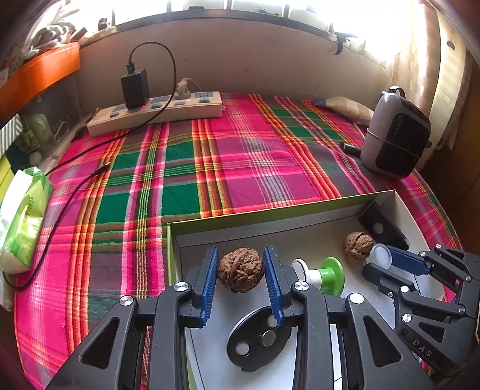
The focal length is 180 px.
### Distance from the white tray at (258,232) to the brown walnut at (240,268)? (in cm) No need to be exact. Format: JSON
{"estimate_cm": 5}

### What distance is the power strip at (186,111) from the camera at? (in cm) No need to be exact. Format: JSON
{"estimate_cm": 26}

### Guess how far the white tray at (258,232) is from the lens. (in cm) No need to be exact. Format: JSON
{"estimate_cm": 15}

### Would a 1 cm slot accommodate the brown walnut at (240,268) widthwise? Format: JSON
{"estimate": false}

